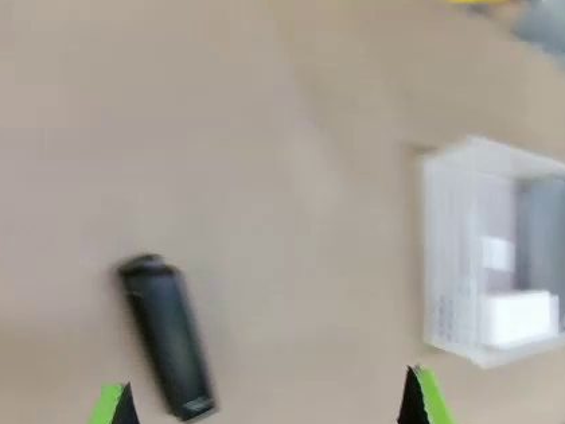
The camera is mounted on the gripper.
point (346,346) z-depth: 43.4 cm.
distance camera to point (556,281): 53.2 cm.
camera-to-point (63,189) distance: 31.9 cm.
camera depth of point (363,183): 46.1 cm.
point-to-point distance point (346,346)–point (363,183): 15.3 cm.
point-to-point distance point (117,345)–point (163,28): 24.9 cm.
point (106,202) z distance from camera: 33.5 cm.
